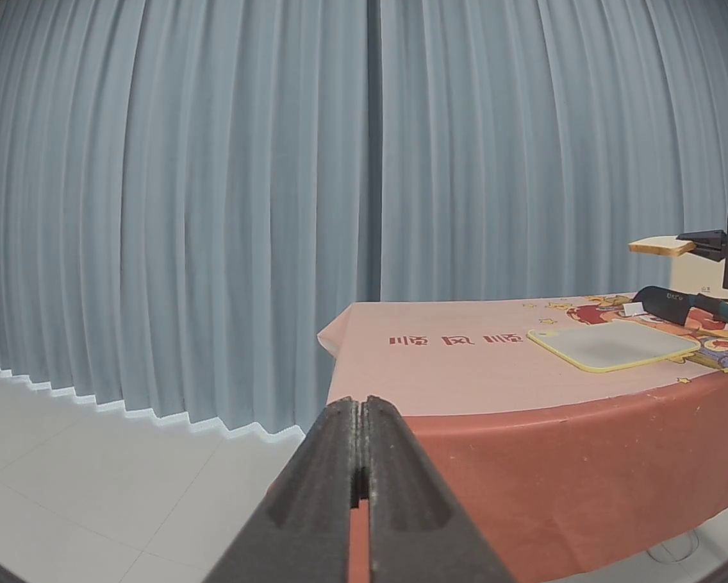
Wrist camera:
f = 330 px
From where the picture was taken, the point at (x=528, y=216) is about 4 ft away.
The distance from the camera to the point at (x=518, y=151) is 4 ft.
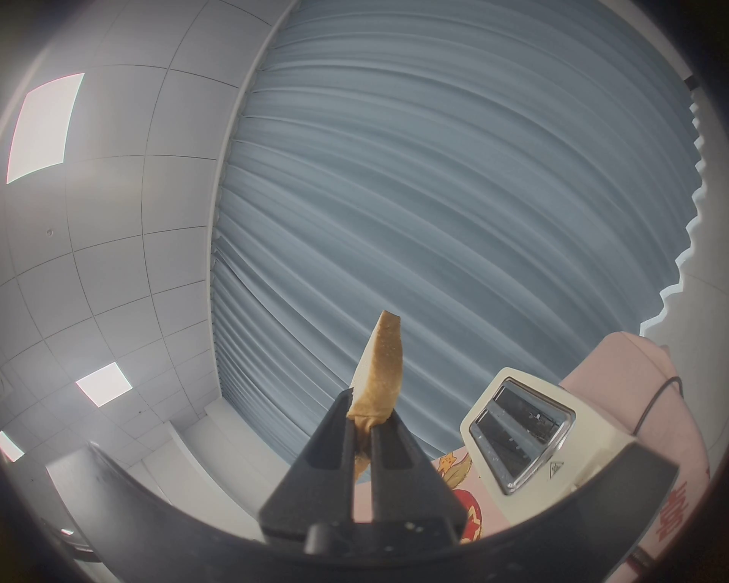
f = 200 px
From where the picture was taken, the point at (x=272, y=221) is about 4 ft away.
The distance from the camera to the point at (x=210, y=372) is 8 ft.
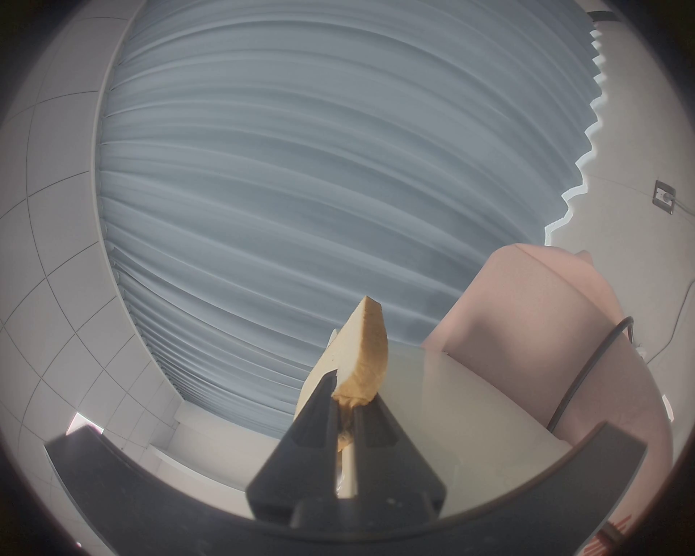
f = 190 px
From where the picture was taken, the point at (x=496, y=216) is about 2 ft away.
The distance from the camera to the point at (x=434, y=304) is 3 ft.
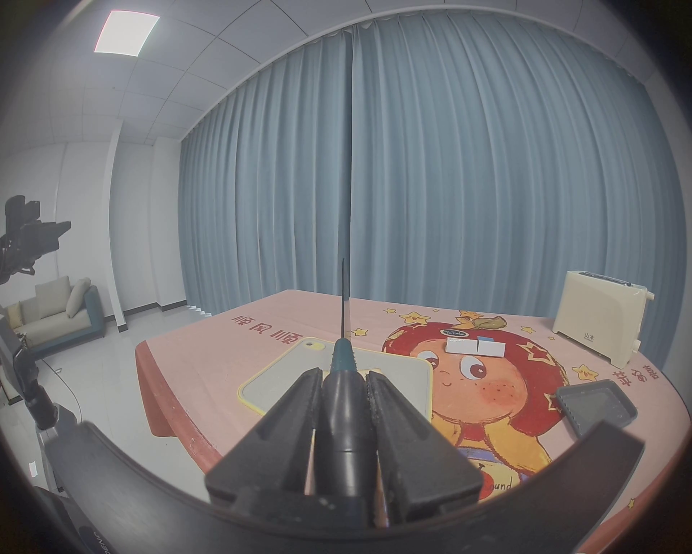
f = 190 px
From where the picture was taken, the point at (x=264, y=255) is about 5 ft away.
The distance from the camera to the point at (x=260, y=171) is 4 ft.
